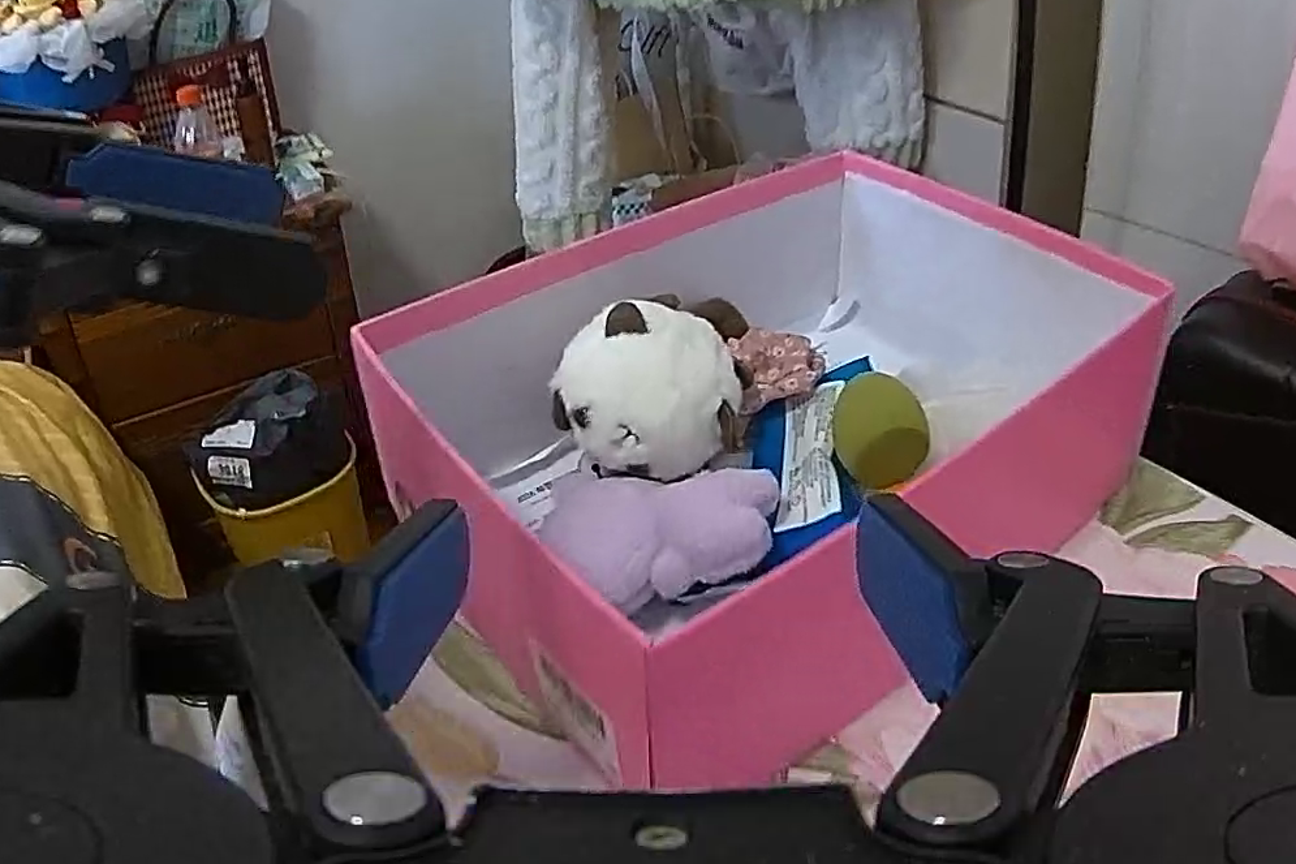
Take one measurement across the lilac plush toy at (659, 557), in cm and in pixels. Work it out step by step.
Physical span ≈ 4.5 cm
Edge pixels: (659, 483), (660, 598)
Span in the image = √((660 - 659)² + (598 - 483)²) = 115 px
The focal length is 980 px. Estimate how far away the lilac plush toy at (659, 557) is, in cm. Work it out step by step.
Distance from the camera = focal length × physical span / span in the image = 980 × 4.5 / 115 = 38.3 cm
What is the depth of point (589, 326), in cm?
41.1
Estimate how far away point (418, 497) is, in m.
0.358
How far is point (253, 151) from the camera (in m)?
1.232
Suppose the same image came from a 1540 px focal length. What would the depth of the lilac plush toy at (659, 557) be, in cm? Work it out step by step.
Distance from the camera = focal length × physical span / span in the image = 1540 × 4.5 / 115 = 60.3 cm
